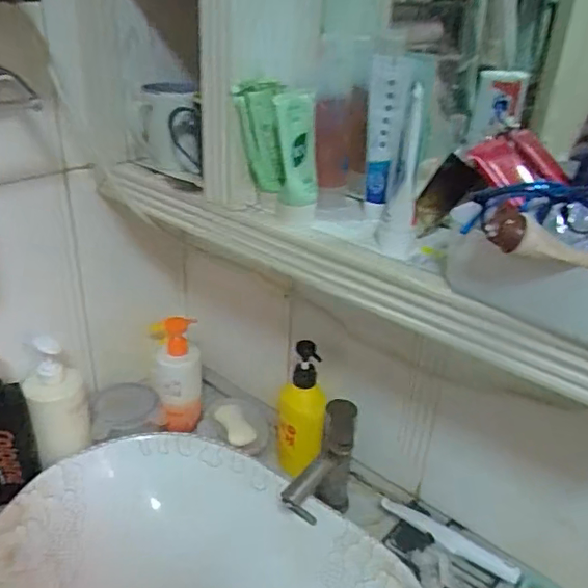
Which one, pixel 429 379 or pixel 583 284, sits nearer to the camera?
pixel 583 284

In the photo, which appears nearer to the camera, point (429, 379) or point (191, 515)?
point (429, 379)

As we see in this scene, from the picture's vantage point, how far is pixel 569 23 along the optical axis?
5.627 ft

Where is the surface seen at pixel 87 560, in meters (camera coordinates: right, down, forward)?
(-0.271, 0.350, 0.760)

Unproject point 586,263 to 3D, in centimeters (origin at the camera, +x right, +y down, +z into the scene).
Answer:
(20.1, -2.1, 39.8)

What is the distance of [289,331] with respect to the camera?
912 millimetres

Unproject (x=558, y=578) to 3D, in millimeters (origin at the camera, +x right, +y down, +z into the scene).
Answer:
(323, 347, 708)

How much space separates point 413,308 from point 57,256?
1.752ft

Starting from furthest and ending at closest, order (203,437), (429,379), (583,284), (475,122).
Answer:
(203,437) > (429,379) > (475,122) > (583,284)

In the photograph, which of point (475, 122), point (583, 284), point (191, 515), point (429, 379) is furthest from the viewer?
point (191, 515)

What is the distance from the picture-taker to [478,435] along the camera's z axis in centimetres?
72.7

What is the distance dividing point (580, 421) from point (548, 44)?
4.906 ft

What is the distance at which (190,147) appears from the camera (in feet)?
2.435

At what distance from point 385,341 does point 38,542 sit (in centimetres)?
52.7

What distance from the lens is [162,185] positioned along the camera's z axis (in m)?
0.719

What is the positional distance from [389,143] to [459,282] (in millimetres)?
202

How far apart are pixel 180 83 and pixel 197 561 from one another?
0.627 meters

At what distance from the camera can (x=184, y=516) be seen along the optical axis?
2.649 ft

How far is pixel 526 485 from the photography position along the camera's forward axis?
70.7cm

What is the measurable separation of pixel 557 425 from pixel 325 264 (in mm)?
320

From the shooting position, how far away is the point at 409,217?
1.789ft

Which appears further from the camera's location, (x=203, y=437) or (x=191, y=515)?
(x=203, y=437)

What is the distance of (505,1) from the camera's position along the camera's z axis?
1600 mm
